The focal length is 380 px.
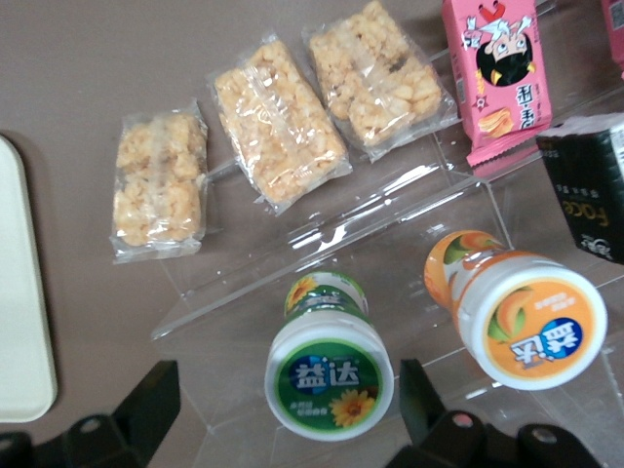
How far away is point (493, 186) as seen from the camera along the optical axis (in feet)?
0.980

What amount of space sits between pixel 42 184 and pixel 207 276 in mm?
159

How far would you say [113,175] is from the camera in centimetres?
31.2

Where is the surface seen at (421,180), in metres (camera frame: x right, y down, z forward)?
(0.085, -0.043, 0.302)

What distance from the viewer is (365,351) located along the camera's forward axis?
15.2 centimetres

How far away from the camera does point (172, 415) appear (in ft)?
0.438

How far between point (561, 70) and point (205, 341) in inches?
14.44

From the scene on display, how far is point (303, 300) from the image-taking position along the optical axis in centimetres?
19.2

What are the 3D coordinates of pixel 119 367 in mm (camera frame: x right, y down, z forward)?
(-182, 123, 345)

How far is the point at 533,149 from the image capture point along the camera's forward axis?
8.77 inches

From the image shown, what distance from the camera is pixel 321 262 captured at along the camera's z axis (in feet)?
1.041

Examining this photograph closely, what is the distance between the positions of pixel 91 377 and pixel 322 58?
34.7 centimetres

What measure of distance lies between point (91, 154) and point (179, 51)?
113 mm

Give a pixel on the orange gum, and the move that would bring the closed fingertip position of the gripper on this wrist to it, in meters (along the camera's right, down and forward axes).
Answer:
[516, 307], offset (0.089, -0.024, -0.007)

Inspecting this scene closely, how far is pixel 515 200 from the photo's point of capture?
30.1cm

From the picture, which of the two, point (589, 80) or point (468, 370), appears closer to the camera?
point (589, 80)

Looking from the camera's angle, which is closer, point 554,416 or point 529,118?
point 554,416

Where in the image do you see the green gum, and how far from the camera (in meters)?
[329, 369], 0.154 meters

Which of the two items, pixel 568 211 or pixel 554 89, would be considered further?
pixel 554 89
